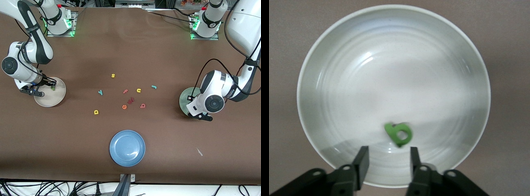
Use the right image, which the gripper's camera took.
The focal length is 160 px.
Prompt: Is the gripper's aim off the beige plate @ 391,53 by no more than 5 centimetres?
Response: no

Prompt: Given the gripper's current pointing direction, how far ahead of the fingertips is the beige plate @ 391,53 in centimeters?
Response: roughly 1.3 centimetres

